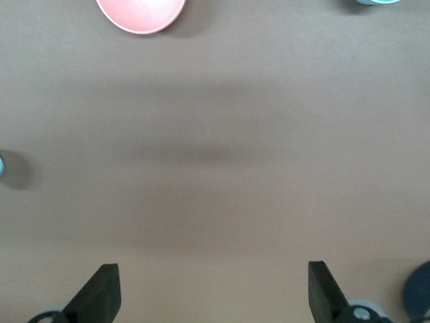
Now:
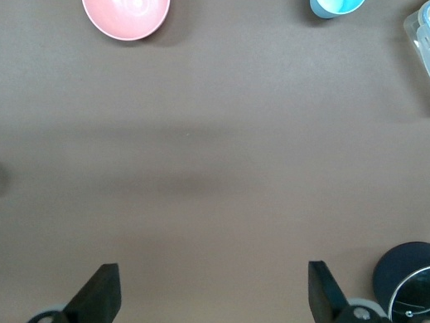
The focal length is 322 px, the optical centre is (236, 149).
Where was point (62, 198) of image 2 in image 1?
[82, 193]
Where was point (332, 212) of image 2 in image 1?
[362, 221]
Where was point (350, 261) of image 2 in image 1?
[380, 272]
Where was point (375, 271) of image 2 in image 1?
[407, 283]
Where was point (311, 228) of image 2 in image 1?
[339, 236]
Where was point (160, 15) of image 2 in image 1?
[177, 3]
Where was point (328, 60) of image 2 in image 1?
[367, 53]
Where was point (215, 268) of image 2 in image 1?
[234, 269]
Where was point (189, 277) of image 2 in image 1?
[208, 276]
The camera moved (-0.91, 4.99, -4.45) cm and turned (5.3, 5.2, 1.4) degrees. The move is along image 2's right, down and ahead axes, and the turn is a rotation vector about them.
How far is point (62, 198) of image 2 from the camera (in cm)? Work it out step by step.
Same point in image 1: (82, 193)
Lens distortion: small
Corrected for the turn = (82, 193) rotated by (-5.3, -5.2, -1.4) degrees = (43, 231)
Parallax in y = 231 - 198 = 33 px
Pixels from centre = 231 - 149 = 82 px
Depth = (focal length * move down - pixels from centre * move ahead) / parallax = (322 * 4.99 - 82 * (-4.45)) / 33 = (1606.78 - (-364.9)) / 33 = 1971.68 / 33 = 59.7 cm
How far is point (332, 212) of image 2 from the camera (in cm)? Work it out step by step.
Same point in image 1: (362, 221)
Lens distortion: small
Corrected for the turn = (362, 221) rotated by (-5.3, -5.2, -1.4) degrees = (334, 247)
Parallax in y = 247 - 212 = 35 px
Pixels from centre = 247 - 149 = 98 px
Depth = (focal length * move down - pixels from centre * move ahead) / parallax = (322 * 4.99 - 98 * (-4.45)) / 35 = (1606.78 - (-436.1)) / 35 = 2042.88 / 35 = 58.4 cm
